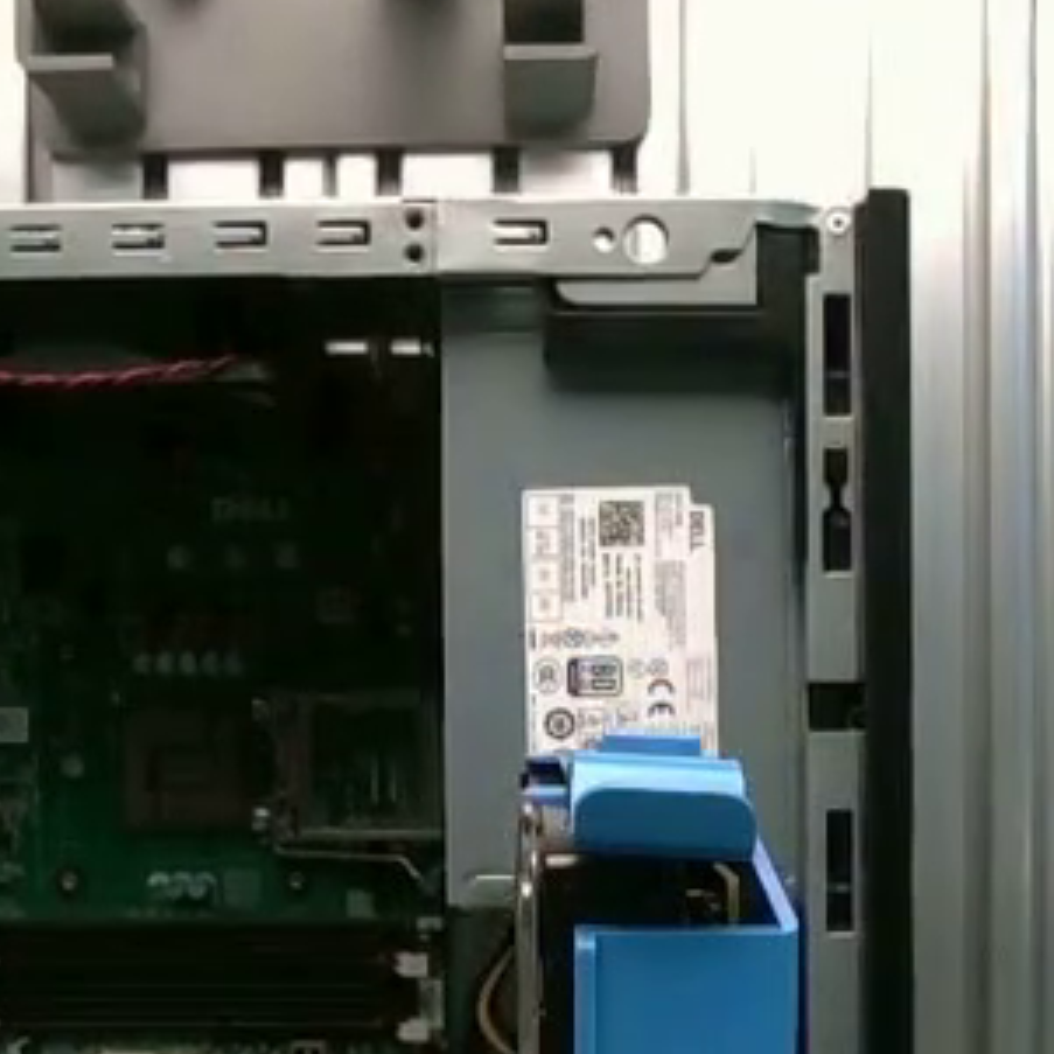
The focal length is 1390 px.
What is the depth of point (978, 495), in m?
0.467
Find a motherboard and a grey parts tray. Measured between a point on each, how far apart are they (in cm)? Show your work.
Motherboard: pixel (78, 807), depth ≈ 44.9 cm
Grey parts tray: pixel (218, 1), depth ≈ 45.9 cm
Offset across the image ≈ 27.2 cm
Depth offset = 45.9 - 44.9 = 1.0 cm
Distance = √(offset across the image² + depth offset²) = √(27.2² + 1.0²) = 27.2 cm
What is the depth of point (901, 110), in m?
0.466
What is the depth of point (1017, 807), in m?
0.468
